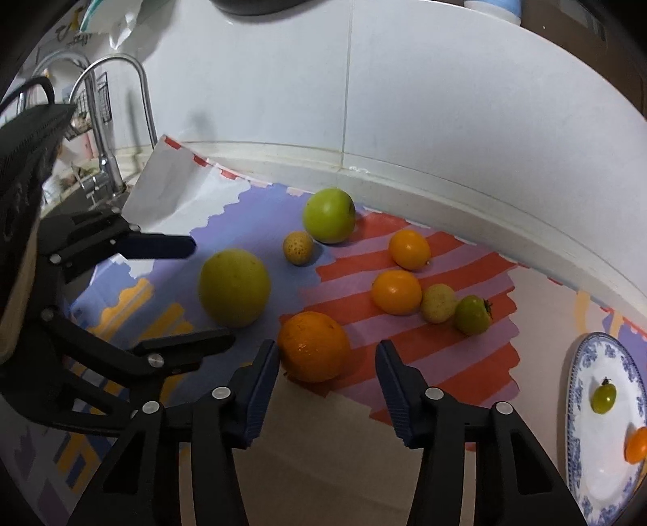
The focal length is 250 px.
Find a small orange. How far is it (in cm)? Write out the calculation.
Pixel: (409, 251)
Edge pixels: (394, 234), (425, 265)
Apparent size = √((425 − 394)² + (265 − 234)²) = 44 px
Real size ≈ 3.6 cm
Depth = focal length × real size ÷ apparent size = 250 × 3.6 ÷ 44 = 20.5 cm
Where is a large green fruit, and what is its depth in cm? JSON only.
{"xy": [234, 285], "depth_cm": 13.4}
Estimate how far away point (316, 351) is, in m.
0.118
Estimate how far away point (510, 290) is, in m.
0.190
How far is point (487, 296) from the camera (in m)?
0.185
